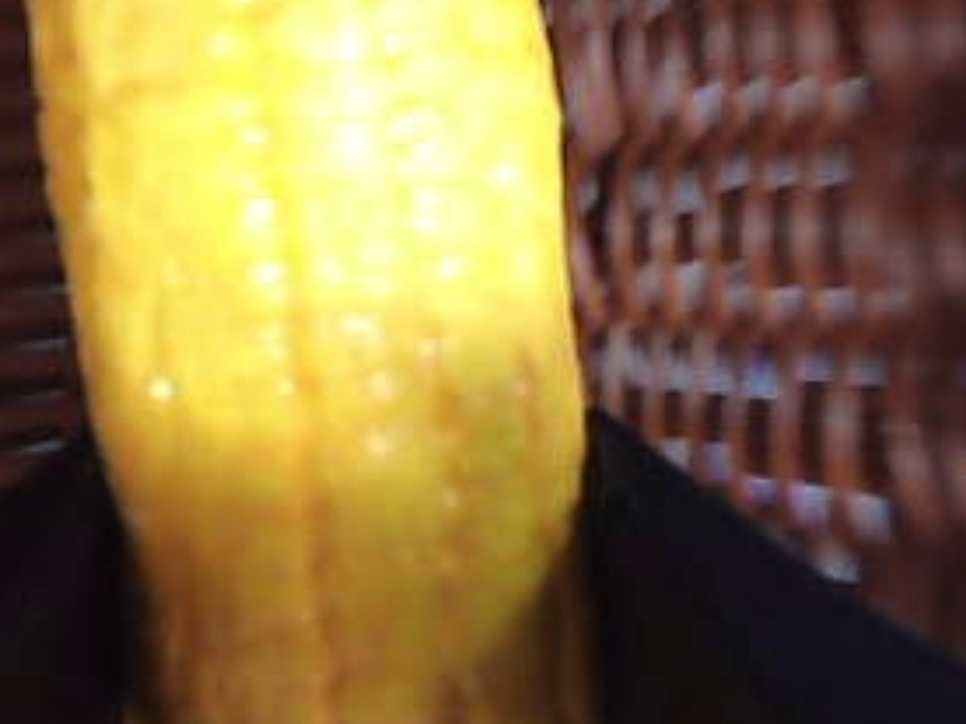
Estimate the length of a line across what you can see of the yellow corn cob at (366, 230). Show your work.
Physical span ≈ 3.7 cm
Endpoints: (65, 268), (565, 206)
Span in pixels = √((565 − 65)² + (268 − 206)²) = 504 px
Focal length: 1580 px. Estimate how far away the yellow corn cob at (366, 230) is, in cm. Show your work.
Distance = focal length × physical span ÷ span in pixels = 1580 × 3.7 ÷ 504 = 11.6 cm
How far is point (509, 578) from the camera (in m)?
0.111
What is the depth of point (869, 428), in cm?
18.9
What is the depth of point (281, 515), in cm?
10.7
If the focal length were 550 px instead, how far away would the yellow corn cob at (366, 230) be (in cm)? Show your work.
Distance = focal length × physical span ÷ span in pixels = 550 × 3.7 ÷ 504 = 4.0 cm
